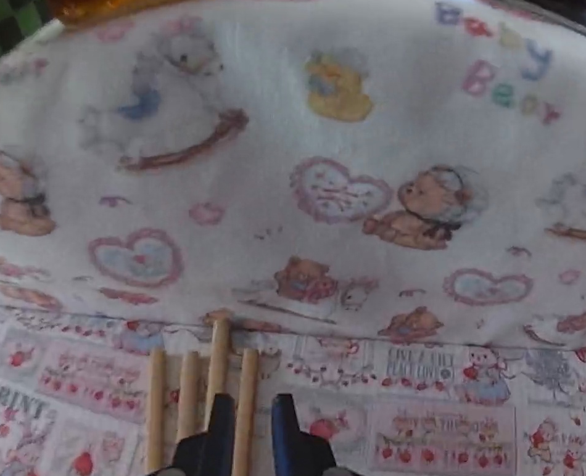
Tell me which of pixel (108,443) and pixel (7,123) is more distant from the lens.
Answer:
pixel (108,443)
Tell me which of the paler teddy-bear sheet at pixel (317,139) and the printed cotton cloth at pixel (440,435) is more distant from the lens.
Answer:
the printed cotton cloth
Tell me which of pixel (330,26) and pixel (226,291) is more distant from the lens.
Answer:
pixel (226,291)
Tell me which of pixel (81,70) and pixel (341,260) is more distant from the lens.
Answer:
pixel (341,260)
